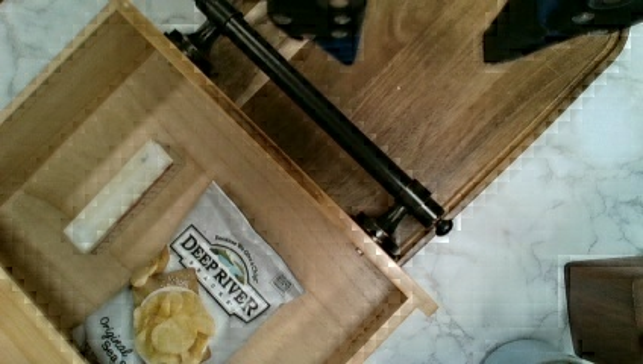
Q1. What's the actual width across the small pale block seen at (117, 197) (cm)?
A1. ~2.9 centimetres.

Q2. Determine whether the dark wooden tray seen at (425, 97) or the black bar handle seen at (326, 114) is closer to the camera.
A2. The black bar handle.

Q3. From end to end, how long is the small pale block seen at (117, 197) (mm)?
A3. ~116 millimetres.

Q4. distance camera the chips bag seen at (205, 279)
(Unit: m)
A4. ~0.411 metres.

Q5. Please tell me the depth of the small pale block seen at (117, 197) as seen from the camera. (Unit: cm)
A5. ~42.4 centimetres.

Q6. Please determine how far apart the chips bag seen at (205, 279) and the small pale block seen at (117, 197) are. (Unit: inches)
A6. ~4.3 inches.

